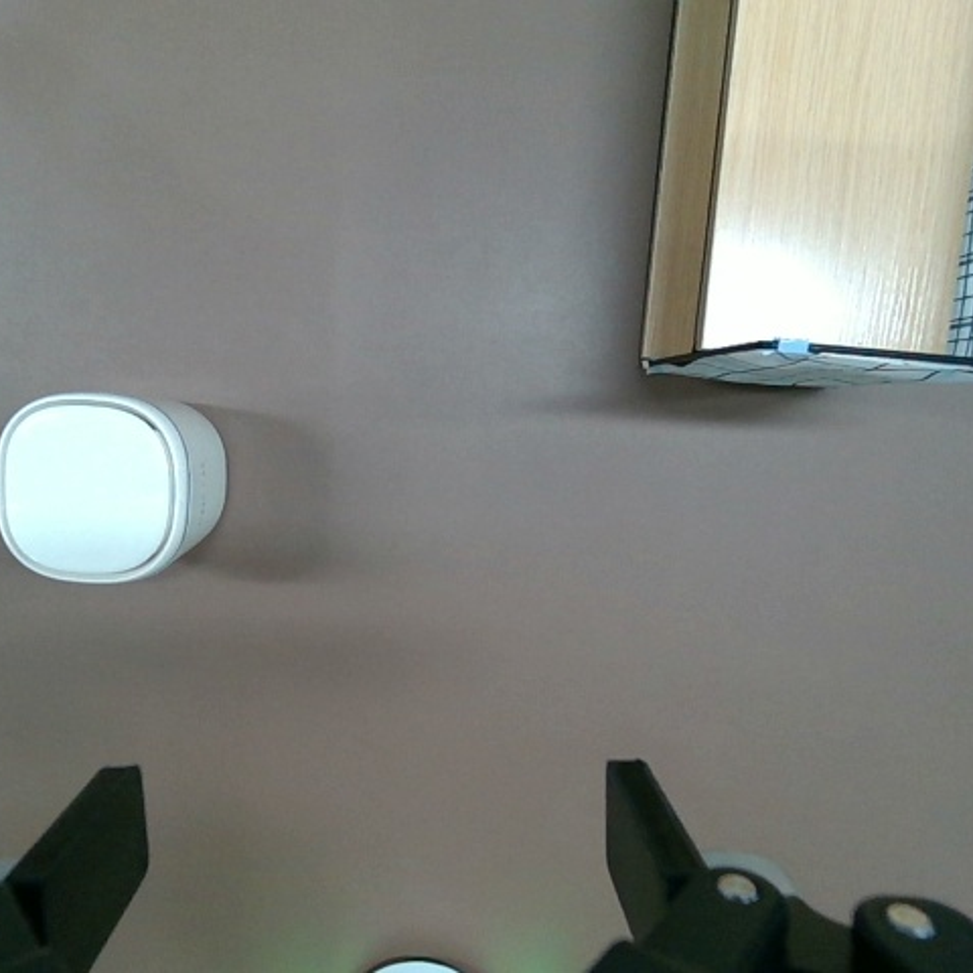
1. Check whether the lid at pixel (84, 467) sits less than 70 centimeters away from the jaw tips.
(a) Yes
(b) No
a
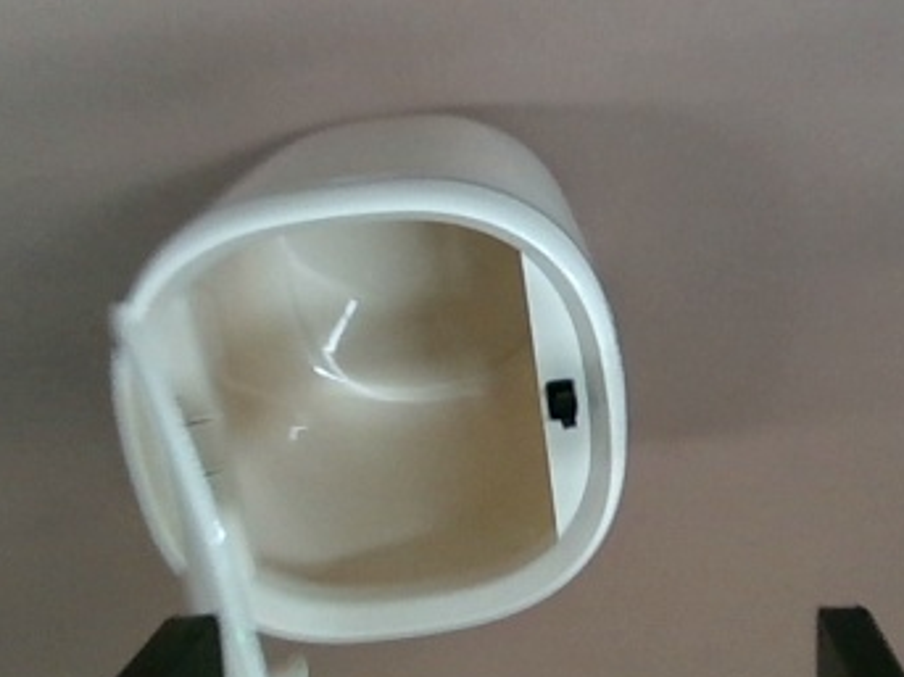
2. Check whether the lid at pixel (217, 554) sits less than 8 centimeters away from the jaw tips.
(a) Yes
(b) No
b
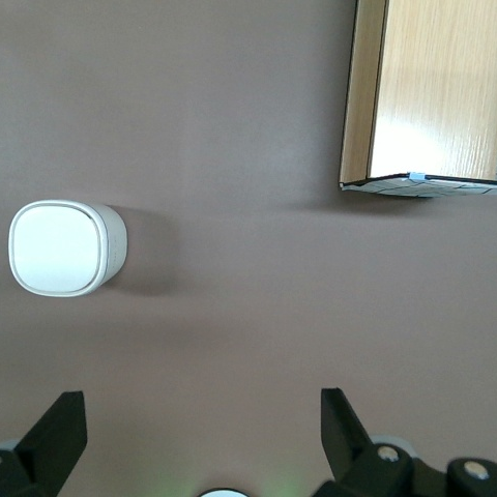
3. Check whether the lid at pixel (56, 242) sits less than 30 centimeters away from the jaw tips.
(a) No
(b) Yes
a
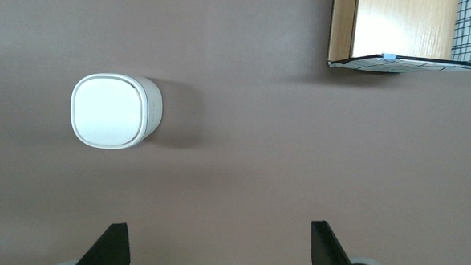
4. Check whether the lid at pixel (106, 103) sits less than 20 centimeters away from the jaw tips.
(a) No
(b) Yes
a
